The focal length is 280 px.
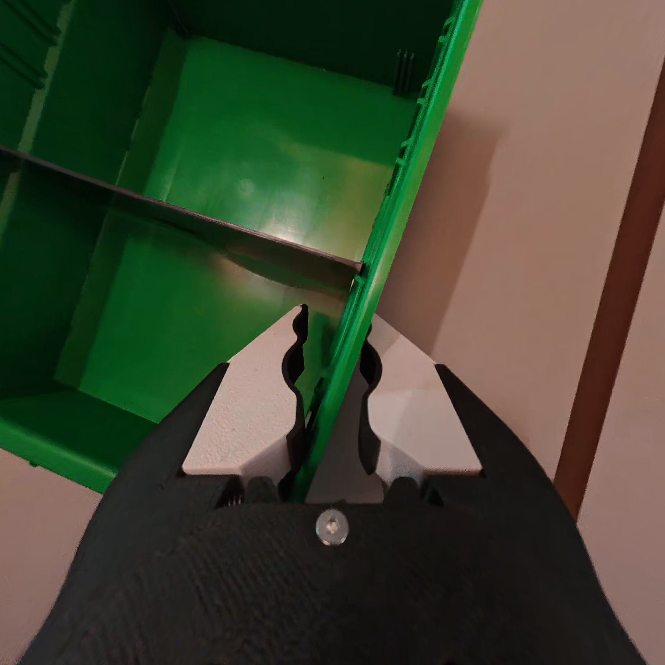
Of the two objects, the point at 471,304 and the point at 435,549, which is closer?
the point at 435,549

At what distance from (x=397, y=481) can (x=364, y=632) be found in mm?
25

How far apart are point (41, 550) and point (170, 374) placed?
16.9 centimetres

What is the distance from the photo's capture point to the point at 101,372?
0.652ft

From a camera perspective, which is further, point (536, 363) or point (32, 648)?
point (536, 363)

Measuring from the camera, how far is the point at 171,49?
192 millimetres

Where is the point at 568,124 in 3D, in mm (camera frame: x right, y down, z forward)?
(145, -128, 171)

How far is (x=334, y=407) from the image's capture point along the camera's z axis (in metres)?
0.09

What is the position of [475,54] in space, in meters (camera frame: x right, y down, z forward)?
(0.090, -0.175, 0.176)

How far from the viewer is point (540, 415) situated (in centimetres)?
17.4

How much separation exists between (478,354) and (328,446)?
115 millimetres

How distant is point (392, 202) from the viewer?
92 millimetres

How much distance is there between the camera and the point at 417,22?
5.50 inches

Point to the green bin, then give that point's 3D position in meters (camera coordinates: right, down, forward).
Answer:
(388, 223), at (0.017, -0.034, 0.086)

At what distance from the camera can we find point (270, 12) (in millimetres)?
160

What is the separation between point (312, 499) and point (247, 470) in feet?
0.49

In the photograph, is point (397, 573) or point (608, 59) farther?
point (608, 59)

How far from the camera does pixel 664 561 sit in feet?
0.55
